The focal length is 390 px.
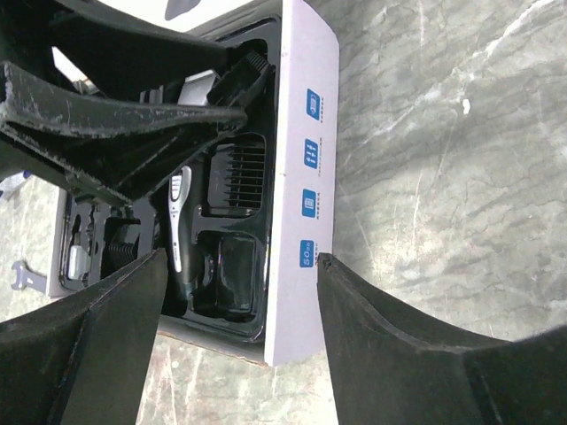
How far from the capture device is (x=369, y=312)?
8.7 centimetres

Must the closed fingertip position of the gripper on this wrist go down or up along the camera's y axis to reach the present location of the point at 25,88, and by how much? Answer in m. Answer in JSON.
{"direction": "up", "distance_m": 0.061}

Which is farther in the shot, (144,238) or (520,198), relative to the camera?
(144,238)

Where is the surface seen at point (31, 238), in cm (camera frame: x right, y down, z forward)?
(-36.9, 3.9, 53.3)

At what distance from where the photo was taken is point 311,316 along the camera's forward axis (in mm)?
221

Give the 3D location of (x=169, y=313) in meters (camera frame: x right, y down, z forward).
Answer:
(-0.078, 0.069, 0.257)

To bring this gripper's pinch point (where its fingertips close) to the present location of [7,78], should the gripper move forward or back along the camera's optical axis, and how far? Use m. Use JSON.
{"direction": "back", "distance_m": 0.027}

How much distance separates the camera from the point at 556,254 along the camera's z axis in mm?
184

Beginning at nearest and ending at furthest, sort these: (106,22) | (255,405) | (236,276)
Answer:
(106,22) → (236,276) → (255,405)

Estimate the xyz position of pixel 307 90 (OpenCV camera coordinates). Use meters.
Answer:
(0.014, -0.070, 0.223)

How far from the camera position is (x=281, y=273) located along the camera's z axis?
0.201m

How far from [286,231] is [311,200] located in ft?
0.100

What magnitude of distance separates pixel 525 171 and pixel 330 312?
0.135 m

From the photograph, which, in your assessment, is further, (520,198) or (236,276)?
(236,276)

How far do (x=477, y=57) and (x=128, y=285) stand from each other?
0.209 meters

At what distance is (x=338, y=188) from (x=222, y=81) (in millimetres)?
104

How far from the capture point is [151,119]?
0.555ft

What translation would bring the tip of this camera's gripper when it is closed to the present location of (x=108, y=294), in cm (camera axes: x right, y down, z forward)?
(-2.7, 0.3, -5.4)

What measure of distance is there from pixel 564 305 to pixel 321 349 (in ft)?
0.397

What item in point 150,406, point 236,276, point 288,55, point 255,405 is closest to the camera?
point 288,55

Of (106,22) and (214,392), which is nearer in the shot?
(106,22)

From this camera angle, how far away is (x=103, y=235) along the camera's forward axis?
1.038ft

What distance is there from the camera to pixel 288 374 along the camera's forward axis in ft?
0.852

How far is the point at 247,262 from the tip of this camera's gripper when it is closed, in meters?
0.081

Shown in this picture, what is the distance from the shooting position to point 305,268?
0.218 meters

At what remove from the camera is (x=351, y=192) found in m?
0.246

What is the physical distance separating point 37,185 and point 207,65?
446mm
